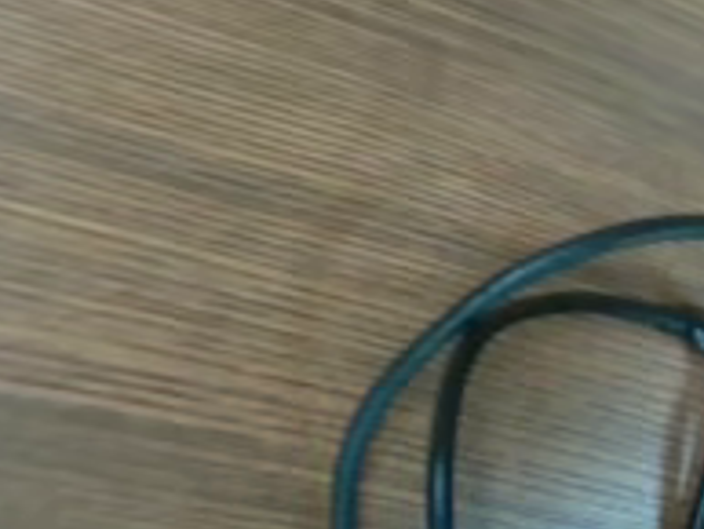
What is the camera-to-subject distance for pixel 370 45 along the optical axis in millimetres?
282

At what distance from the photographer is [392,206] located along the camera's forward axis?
28.4 cm

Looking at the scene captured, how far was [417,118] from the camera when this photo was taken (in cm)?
28.6

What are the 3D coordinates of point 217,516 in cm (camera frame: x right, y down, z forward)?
(-3.1, 5.8, 27.1)

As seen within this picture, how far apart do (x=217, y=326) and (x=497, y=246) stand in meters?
0.074

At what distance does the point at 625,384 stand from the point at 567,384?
18 mm

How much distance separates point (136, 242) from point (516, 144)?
0.097m

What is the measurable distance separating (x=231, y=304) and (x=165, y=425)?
31 mm

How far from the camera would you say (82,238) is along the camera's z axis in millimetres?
259

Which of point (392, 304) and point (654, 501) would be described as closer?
point (392, 304)

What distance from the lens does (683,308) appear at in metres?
0.314

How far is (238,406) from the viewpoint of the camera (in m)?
0.272

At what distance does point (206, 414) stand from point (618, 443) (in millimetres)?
111

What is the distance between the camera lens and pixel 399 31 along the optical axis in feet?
0.933

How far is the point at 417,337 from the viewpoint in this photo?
28.7 centimetres

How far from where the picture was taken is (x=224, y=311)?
0.270 m

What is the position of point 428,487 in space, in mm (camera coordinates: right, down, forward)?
(19, 55, 287)

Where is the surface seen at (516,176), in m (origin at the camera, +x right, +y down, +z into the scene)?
(0.041, -0.021, 0.296)

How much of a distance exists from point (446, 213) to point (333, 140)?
0.033m
